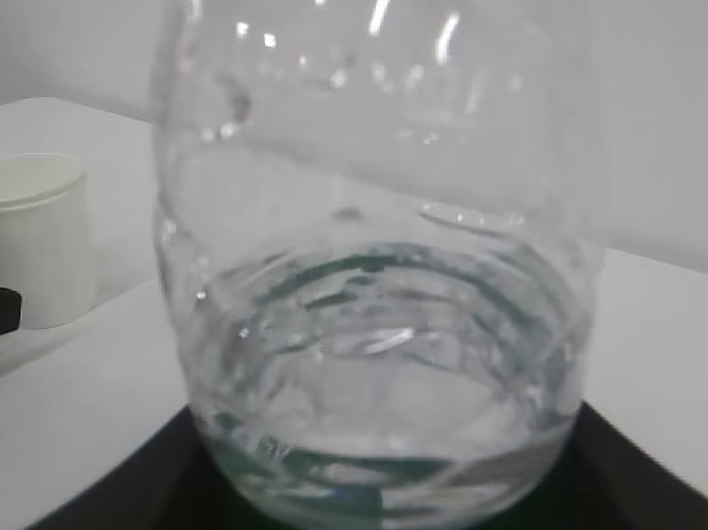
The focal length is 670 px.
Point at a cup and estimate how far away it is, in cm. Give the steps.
Location: (22, 242)
Edges: (13, 156), (31, 327)
Apparent span = sqrt((31 - 13)^2 + (327 - 156)^2) = 172 px
Actual span ≈ 10.2 cm
Depth = focal length * actual span / apparent span = 670 * 10.2 / 172 = 39.7 cm
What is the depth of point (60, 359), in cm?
38.2
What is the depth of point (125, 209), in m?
0.546
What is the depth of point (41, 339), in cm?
39.8
